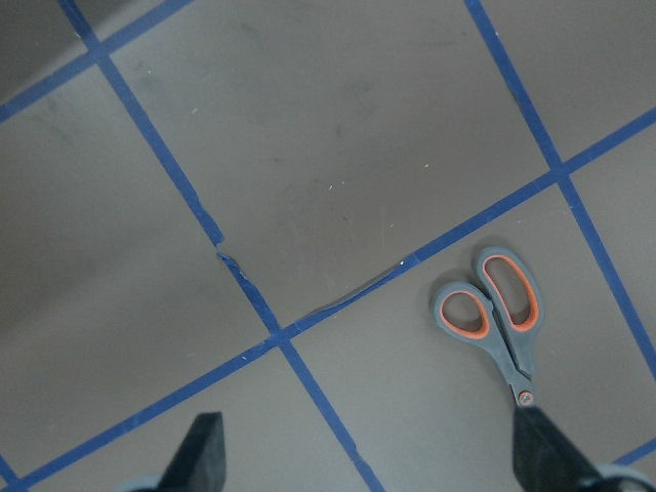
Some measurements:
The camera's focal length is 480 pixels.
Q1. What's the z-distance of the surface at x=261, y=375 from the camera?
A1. 36.2 centimetres.

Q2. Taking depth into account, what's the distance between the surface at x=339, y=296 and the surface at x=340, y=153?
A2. 10.5 centimetres.

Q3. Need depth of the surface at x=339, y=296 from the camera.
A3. 35.5 centimetres.

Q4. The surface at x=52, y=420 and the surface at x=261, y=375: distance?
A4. 16.3 centimetres.

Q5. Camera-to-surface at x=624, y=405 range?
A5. 37.6 centimetres.

